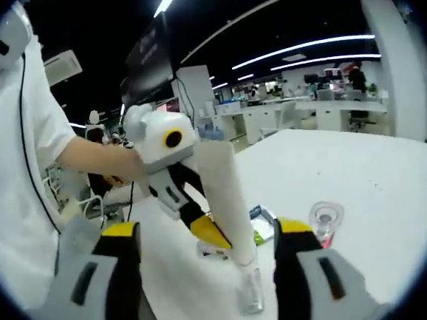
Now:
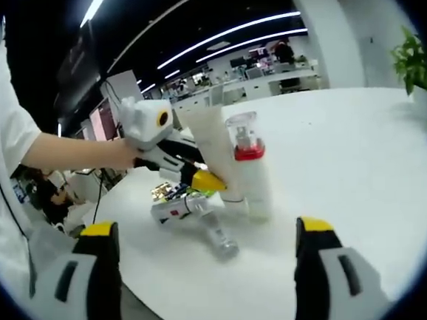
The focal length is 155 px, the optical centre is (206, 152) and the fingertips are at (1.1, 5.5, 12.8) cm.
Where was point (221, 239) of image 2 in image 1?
[253, 300]
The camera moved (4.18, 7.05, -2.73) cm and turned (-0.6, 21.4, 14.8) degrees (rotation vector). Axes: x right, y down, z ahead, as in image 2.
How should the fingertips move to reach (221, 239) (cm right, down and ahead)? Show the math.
Match in image 1: (253, 300)
Lens distortion: too large to triangulate
Depth by eye ≈ 19.0 cm
Right of the camera ≈ 2.0 cm
Down from the camera ≈ 12.0 cm
Offset = (right, down, depth) - fingertips = (2.0, 12.0, 19.0) - (1.1, 5.5, 12.8) = (0.9, 6.5, 6.2) cm
If I closed now, would that point be between the fingertips? no
